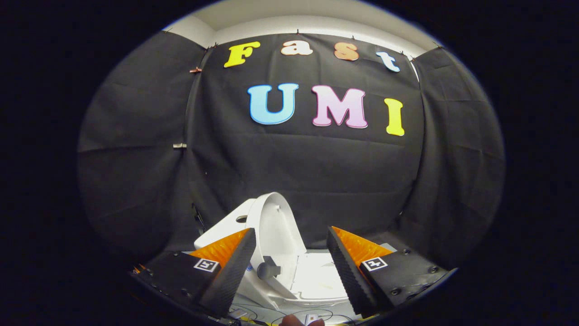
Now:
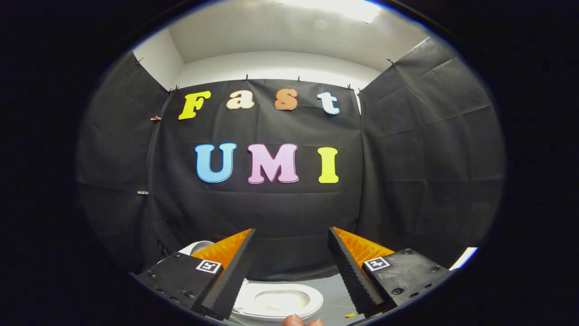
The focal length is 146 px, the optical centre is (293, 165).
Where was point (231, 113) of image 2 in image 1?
[288, 59]
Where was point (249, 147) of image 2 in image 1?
[314, 88]
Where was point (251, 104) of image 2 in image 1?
[310, 51]
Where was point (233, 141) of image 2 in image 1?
[294, 81]
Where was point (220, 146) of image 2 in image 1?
[280, 87]
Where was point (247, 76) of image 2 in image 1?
[298, 30]
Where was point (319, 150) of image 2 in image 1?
[386, 100]
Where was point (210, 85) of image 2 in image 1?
[256, 38]
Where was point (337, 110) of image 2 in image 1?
[397, 69]
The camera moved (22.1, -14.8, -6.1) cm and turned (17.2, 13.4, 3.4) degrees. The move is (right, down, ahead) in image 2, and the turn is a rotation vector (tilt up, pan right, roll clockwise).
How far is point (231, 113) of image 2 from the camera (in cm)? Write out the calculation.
In image 1: (288, 59)
Lens distortion: too large to triangulate
Estimated depth ≈ 104.0 cm
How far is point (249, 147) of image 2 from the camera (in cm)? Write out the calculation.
In image 1: (314, 88)
Lens distortion: too large to triangulate
Estimated depth ≈ 101.6 cm
